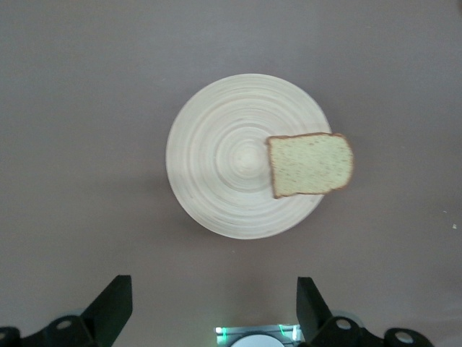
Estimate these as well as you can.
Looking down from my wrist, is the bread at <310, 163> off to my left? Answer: No
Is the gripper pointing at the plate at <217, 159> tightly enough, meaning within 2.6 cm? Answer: No
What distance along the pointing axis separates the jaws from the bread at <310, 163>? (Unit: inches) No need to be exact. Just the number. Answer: 13
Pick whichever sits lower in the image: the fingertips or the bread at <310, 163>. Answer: The fingertips
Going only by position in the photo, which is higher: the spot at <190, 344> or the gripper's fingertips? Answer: The gripper's fingertips
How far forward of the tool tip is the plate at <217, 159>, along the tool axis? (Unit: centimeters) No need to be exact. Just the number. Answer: 37
